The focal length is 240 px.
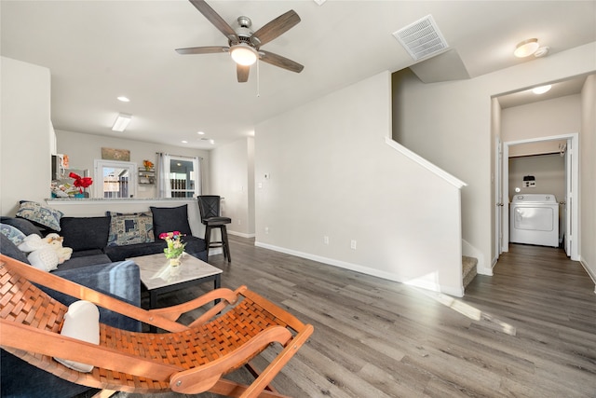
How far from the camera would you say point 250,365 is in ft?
4.66

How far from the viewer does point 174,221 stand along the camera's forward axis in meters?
3.56

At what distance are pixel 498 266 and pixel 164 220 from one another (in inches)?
197

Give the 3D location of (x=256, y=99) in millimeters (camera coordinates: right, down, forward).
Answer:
(-675, -1624, 3857)

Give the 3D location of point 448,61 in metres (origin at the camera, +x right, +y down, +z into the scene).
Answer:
(1.81, -1.64, 2.84)

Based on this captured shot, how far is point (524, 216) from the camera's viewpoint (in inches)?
197

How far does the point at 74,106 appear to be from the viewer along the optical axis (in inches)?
161

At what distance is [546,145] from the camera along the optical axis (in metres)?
4.91

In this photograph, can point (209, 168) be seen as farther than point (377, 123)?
Yes

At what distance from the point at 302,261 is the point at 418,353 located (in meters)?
2.35

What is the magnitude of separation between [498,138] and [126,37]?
208 inches

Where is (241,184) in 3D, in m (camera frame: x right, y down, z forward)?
(-1.56, -0.41, 6.56)

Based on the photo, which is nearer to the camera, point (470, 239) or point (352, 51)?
point (352, 51)

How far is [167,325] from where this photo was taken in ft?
4.12

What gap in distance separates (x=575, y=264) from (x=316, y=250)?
387 centimetres

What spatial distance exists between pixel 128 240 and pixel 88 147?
14.5ft

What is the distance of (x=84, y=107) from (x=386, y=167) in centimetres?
514

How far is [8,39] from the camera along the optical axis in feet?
7.77

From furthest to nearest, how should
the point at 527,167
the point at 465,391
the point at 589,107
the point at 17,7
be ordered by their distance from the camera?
the point at 527,167
the point at 589,107
the point at 17,7
the point at 465,391

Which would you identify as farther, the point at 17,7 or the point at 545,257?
the point at 545,257

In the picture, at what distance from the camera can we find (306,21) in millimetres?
2148

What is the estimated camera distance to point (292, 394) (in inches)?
50.0

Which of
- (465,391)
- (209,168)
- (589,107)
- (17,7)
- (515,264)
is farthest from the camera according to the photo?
(209,168)
